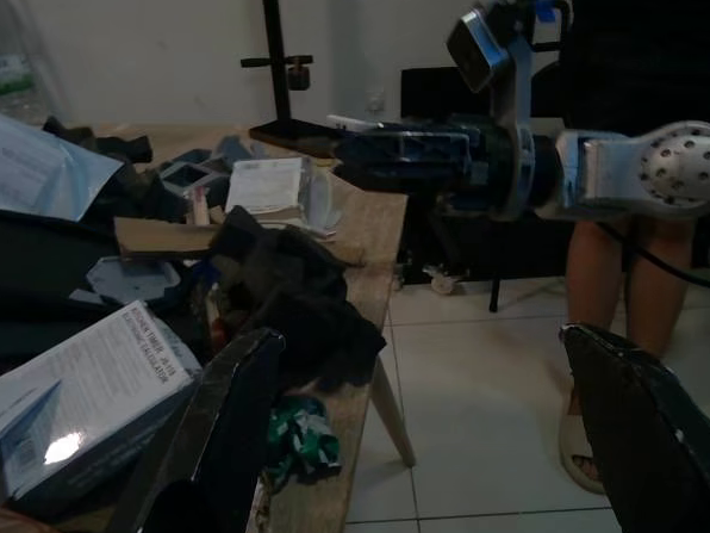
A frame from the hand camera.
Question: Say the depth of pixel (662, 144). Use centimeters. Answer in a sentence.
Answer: That's 28.2cm.

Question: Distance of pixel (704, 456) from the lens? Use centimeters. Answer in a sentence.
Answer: That's 6.4cm.

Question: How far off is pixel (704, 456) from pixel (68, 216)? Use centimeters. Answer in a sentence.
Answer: That's roughly 40.1cm.

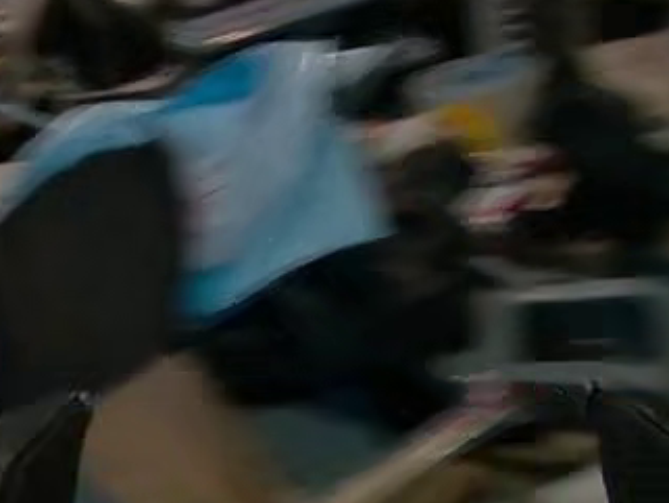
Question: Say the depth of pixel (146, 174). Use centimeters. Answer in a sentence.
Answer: That's 33.6cm.

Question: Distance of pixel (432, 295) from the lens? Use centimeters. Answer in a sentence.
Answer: That's 25.3cm.

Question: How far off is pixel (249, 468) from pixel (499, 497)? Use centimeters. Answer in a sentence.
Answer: That's roughly 6.4cm.

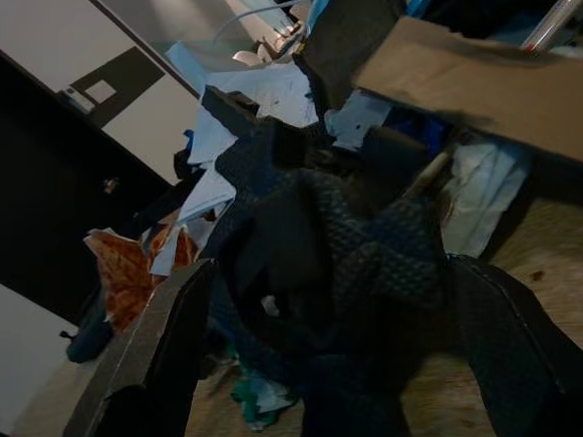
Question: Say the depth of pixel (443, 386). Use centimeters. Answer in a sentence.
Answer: That's 15.2cm.

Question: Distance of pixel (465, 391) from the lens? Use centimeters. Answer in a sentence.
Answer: That's 14.5cm.

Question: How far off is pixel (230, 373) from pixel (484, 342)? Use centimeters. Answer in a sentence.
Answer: That's roughly 20.1cm.

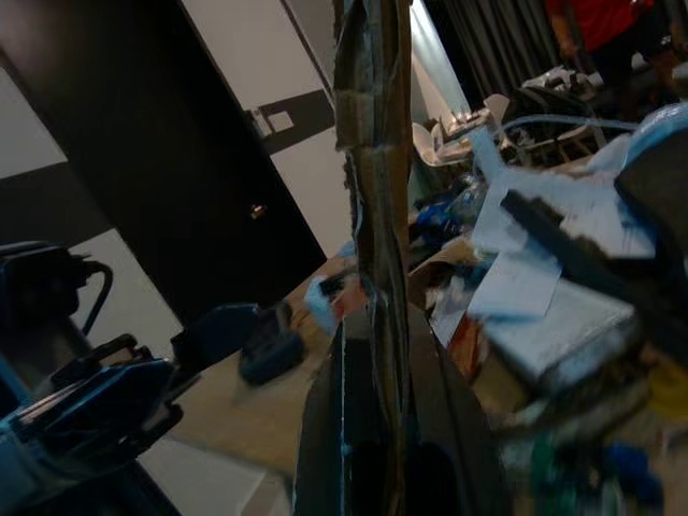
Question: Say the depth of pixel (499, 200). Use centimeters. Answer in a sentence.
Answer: That's 38.7cm.

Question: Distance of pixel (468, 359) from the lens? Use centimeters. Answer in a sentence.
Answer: That's 30.4cm.

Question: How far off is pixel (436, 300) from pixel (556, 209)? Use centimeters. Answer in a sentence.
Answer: That's roughly 13.3cm.

